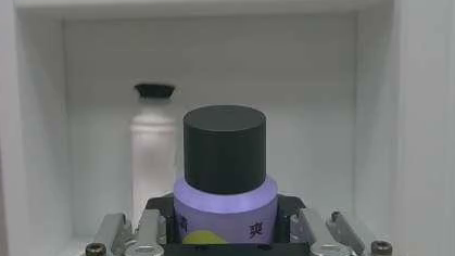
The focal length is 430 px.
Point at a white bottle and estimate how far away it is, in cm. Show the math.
Location: (152, 129)
Edge pixels: (133, 155), (175, 155)
Size in pixels = 175 − 133 = 42 px
Real size ≈ 3.4 cm
Distance = focal length × real size ÷ size in pixels = 430 × 3.4 ÷ 42 = 34.8 cm
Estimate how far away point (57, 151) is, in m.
0.37
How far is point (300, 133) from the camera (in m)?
0.38
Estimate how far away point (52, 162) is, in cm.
36.0
